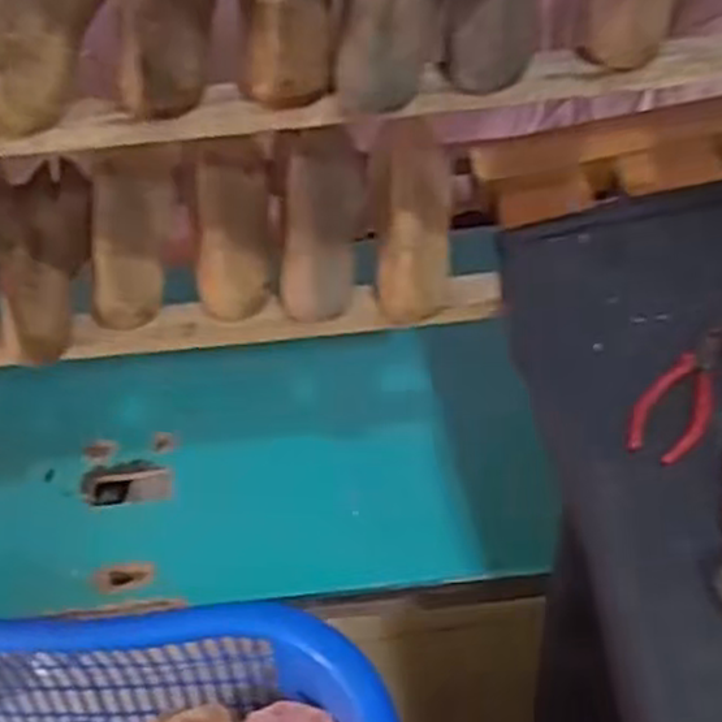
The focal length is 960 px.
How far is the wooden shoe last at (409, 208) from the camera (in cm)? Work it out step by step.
Endpoints: (412, 119), (416, 321)
Actual span ≈ 17.0 cm
Apparent span = sqrt((416 - 412)^2 + (321 - 119)^2) = 202 px
Depth = focal length * actual span / apparent span = 960 * 17.0 / 202 = 80.8 cm
